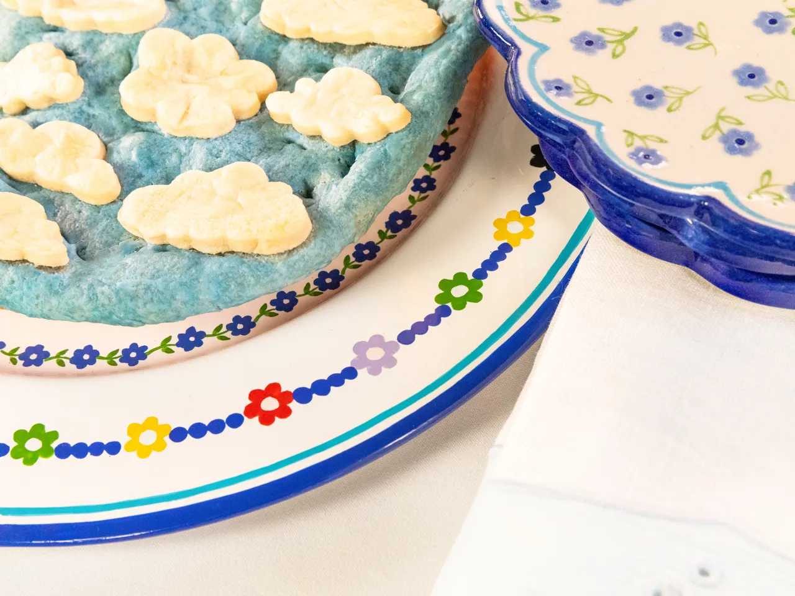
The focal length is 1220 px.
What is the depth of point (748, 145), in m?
0.286
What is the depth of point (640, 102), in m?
0.296
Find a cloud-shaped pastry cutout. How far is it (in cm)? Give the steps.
Pixel: (218, 212)
Opposite edges: (118, 210), (308, 215)
Span in pixels = √((308 − 118)² + (215 − 210)²) = 190 px
Real span ≈ 4.9 cm
Distance from the camera = focal length × real span ÷ span in pixels = 1220 × 4.9 ÷ 190 = 31.5 cm
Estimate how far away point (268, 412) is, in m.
0.316
